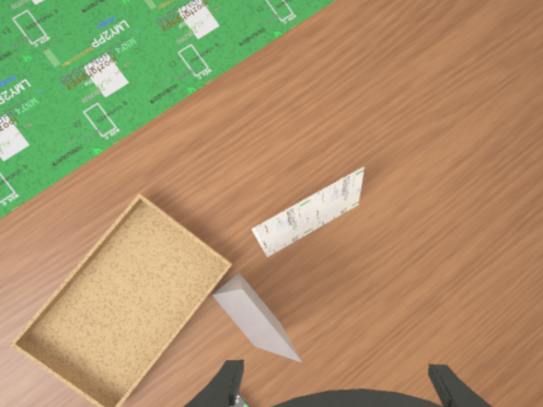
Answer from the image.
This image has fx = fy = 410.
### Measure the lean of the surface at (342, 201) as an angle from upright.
25 deg

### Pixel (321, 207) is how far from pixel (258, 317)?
15.2 centimeters

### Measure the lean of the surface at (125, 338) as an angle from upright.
90 deg

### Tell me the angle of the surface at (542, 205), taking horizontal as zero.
0 deg

